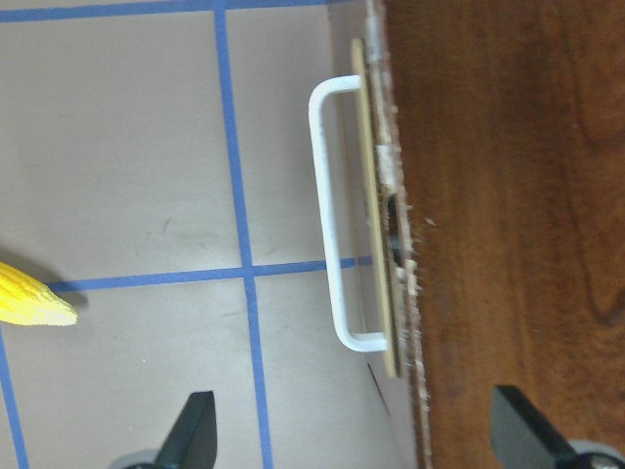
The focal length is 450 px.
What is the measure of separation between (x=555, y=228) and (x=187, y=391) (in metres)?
0.352

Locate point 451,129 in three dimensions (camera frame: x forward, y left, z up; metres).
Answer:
(0.221, -0.067, 0.052)

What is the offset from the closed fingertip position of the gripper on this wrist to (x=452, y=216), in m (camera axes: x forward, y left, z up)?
(0.066, -0.056, 0.067)

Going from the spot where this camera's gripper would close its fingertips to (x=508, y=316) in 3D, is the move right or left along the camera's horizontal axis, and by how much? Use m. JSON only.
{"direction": "right", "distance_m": 0.088}

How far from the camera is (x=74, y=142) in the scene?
38.8 centimetres

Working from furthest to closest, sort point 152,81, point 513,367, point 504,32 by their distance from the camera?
point 152,81
point 513,367
point 504,32

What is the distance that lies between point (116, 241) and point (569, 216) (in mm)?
353

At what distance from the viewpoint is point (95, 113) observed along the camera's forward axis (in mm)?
385

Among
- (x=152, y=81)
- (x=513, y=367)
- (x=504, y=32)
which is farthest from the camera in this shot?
(x=152, y=81)

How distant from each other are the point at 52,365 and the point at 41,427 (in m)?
0.063

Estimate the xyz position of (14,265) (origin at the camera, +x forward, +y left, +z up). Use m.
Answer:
(0.401, 0.267, -0.026)

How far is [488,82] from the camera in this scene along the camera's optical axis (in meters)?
0.219

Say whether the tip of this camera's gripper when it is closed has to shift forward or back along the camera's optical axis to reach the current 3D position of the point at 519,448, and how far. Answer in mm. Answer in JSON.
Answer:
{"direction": "back", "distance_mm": 34}

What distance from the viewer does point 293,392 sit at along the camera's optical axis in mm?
442

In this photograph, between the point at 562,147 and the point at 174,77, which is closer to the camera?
the point at 562,147

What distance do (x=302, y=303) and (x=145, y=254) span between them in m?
0.149

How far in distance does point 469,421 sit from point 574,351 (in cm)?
6.7

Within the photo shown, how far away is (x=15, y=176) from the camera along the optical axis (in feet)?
1.277

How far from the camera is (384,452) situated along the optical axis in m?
0.461

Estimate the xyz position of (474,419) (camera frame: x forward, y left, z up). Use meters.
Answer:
(0.242, -0.085, -0.098)

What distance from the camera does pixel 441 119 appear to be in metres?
0.221

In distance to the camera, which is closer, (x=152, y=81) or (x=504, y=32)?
(x=504, y=32)

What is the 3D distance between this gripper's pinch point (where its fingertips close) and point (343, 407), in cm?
31.0

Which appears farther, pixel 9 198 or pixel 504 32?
pixel 9 198

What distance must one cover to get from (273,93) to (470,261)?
0.243m

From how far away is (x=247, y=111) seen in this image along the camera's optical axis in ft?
1.296

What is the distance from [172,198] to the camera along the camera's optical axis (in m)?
0.402
